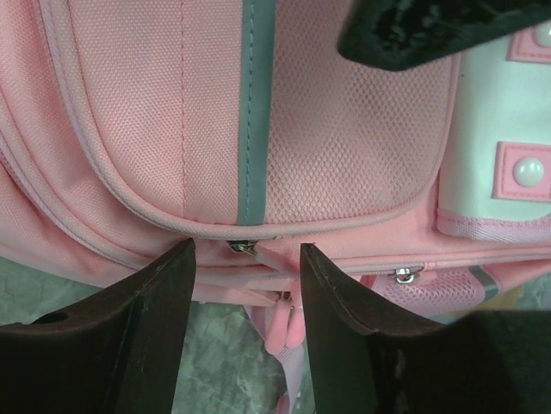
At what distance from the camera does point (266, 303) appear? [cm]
20.3 cm
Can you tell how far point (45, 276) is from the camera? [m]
0.165 m
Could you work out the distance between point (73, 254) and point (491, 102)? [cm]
17.2 cm
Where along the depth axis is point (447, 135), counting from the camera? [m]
0.146 m
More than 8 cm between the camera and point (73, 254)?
yes
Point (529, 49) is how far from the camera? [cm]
15.1 cm
